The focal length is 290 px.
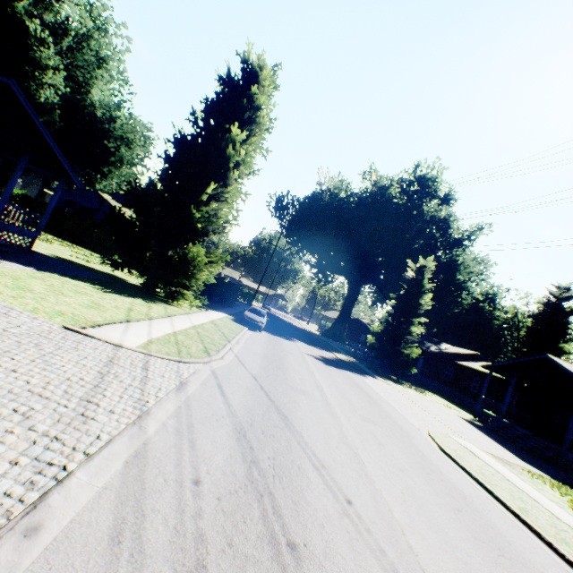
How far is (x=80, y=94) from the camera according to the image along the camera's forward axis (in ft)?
80.4

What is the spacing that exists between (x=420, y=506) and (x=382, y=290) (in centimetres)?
5770

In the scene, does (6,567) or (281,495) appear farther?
(281,495)

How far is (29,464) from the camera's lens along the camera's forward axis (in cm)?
306

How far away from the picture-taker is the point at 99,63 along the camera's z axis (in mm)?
24344

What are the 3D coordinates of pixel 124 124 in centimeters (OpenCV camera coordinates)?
(-1444, -1452, 2559)

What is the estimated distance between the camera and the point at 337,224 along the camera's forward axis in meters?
50.0

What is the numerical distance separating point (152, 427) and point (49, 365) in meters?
2.30

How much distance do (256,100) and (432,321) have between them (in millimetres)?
51929

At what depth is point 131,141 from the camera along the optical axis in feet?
82.2

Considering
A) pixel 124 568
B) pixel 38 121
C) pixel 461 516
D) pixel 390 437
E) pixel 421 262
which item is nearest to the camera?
pixel 124 568

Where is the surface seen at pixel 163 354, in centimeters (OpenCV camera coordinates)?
(-342, 190, 796)

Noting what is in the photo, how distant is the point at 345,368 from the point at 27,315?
1931 cm

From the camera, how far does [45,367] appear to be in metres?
5.00

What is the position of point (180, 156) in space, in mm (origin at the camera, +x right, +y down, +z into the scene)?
(-6752, -8291, 18234)

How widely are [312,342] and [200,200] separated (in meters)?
20.6

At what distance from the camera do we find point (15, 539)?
2.35m

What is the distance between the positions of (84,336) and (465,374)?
131 feet

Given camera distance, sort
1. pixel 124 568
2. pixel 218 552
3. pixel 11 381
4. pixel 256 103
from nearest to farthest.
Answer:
pixel 124 568, pixel 218 552, pixel 11 381, pixel 256 103

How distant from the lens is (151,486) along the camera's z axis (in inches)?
137

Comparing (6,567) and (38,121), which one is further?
(38,121)

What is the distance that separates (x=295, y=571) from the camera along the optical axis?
315 centimetres

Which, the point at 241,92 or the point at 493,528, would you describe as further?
the point at 241,92
